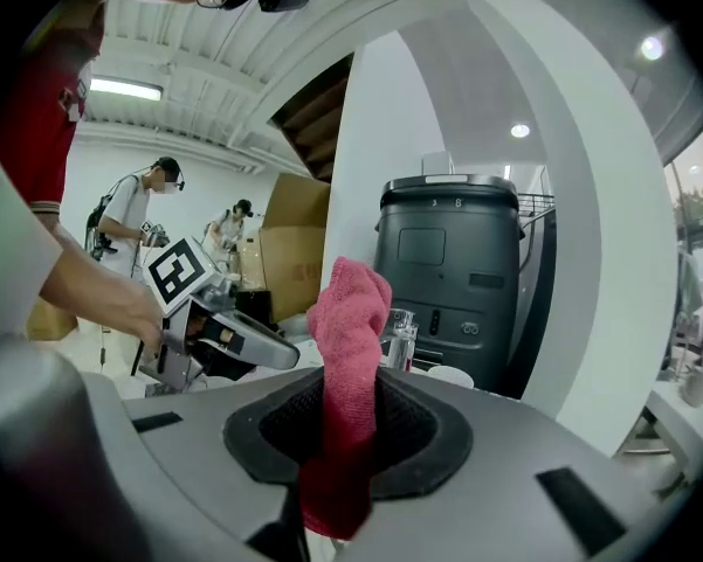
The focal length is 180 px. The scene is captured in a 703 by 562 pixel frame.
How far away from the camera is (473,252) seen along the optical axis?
49.5 centimetres

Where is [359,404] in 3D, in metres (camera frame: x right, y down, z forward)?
(0.005, 0.070, 0.088)

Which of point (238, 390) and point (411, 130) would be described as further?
point (411, 130)

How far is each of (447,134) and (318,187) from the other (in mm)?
3310

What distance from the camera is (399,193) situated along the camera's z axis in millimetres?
597

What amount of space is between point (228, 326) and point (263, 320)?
68.5 centimetres

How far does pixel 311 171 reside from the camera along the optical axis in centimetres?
231.5

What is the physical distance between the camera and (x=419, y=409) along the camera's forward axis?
6.1 centimetres

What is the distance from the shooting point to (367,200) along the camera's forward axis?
37.00 inches

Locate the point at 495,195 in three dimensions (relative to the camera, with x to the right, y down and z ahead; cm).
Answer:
(46.6, -27.5, 44.6)

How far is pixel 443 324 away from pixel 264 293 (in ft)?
2.40

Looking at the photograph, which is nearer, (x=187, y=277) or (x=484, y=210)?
(x=187, y=277)

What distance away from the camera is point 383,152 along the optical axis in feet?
3.32

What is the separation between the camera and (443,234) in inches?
21.07

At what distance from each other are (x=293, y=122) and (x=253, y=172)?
1516 mm

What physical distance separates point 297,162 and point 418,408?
11.290 ft

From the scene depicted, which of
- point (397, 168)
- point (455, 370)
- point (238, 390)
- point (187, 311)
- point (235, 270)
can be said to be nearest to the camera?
point (238, 390)

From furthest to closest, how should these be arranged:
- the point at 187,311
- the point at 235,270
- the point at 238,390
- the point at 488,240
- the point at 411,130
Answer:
the point at 411,130, the point at 235,270, the point at 488,240, the point at 187,311, the point at 238,390

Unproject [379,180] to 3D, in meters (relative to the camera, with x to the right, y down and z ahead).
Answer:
(0.177, -0.631, 1.011)

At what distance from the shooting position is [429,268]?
559 millimetres

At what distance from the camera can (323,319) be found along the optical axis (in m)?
0.11

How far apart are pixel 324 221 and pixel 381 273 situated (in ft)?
1.83
